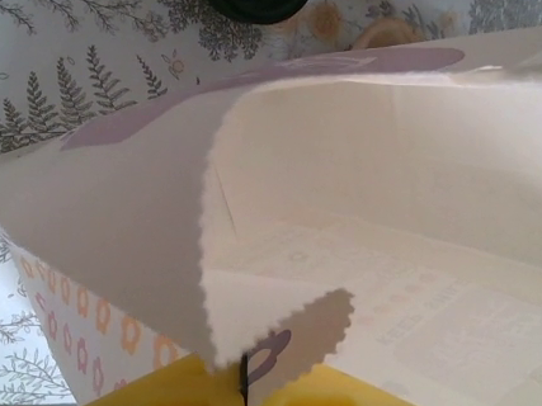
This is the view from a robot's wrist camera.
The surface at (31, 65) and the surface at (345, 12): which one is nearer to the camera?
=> The surface at (31, 65)
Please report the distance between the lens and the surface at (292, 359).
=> 0.082 m
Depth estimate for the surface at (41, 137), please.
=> 0.280 m
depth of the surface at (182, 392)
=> 0.072 m
